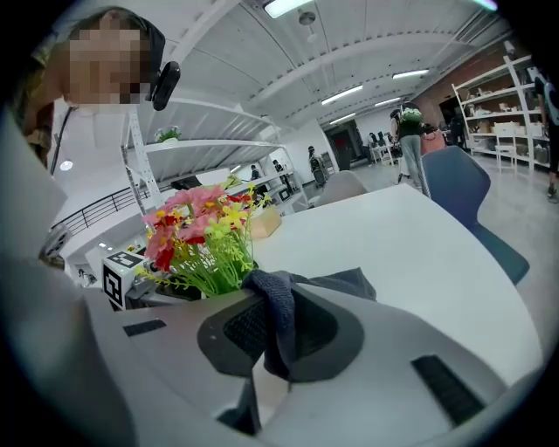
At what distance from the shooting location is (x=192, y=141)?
28.99 inches

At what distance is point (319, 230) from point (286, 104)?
14.328ft

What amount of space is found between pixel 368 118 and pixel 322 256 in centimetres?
688.5

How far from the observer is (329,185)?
1.113 meters

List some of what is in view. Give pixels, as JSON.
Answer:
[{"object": "cloth", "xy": [275, 306]}]

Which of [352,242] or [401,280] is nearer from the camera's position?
[401,280]

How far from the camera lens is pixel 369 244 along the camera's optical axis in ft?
0.771

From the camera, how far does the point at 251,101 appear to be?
7.694 feet

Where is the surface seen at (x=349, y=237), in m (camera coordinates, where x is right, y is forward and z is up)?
(0.150, 0.281, -0.040)

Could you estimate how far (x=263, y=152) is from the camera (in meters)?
1.889

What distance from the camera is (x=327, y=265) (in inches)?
9.40

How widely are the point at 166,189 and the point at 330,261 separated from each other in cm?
782.6

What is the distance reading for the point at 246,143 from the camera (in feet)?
4.050

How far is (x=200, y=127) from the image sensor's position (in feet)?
3.773

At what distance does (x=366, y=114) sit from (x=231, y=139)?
5.892 meters

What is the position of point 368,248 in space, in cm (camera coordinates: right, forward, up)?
(16.3, 22.7, -5.5)

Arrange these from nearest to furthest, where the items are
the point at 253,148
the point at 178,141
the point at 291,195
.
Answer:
the point at 178,141 < the point at 253,148 < the point at 291,195

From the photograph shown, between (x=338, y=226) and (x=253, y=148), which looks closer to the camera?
(x=338, y=226)
